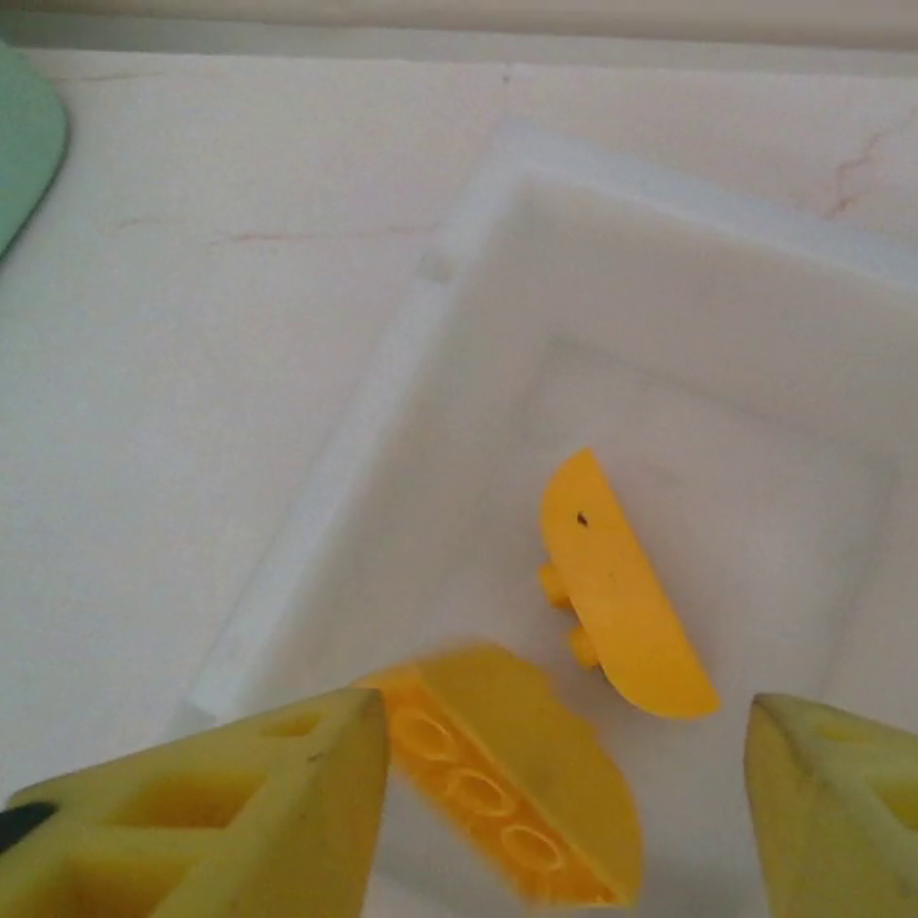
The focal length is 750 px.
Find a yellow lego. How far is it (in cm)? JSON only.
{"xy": [597, 574], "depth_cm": 15.9}
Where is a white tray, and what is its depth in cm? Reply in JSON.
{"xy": [892, 498], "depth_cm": 19.5}
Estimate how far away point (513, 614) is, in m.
0.19
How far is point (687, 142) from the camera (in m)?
0.23
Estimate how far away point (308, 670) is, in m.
0.14
